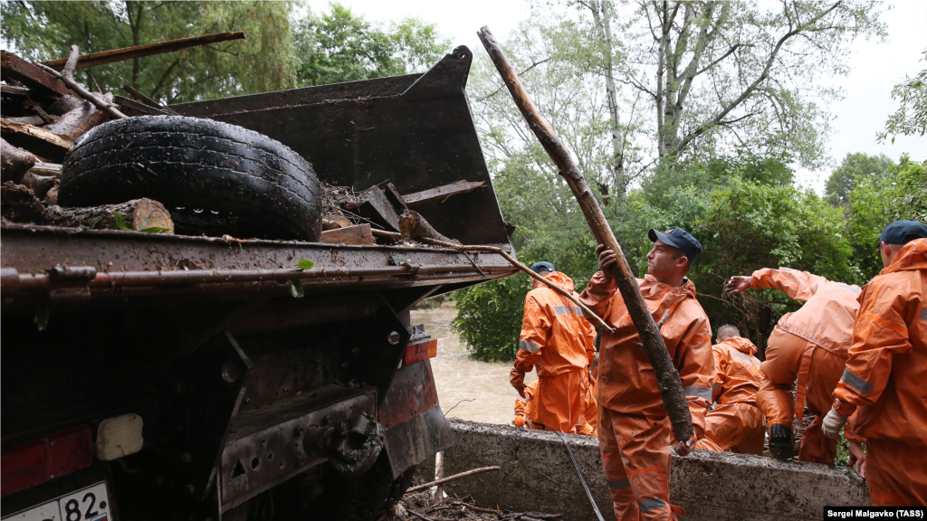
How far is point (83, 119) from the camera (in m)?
2.447
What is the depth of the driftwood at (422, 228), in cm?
224.0
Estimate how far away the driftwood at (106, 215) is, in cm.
120.6
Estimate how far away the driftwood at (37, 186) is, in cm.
168.2
